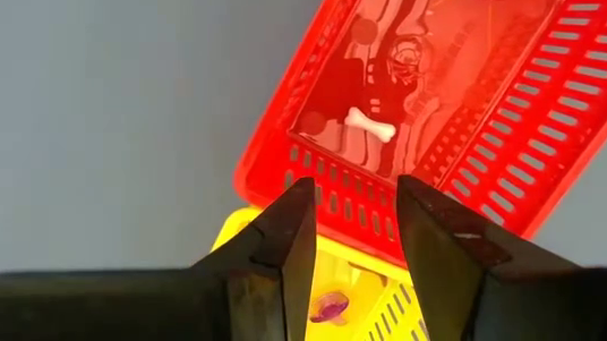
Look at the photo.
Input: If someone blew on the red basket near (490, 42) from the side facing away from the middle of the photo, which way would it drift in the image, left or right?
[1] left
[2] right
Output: 1
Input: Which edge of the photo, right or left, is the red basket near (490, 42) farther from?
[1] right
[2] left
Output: 2
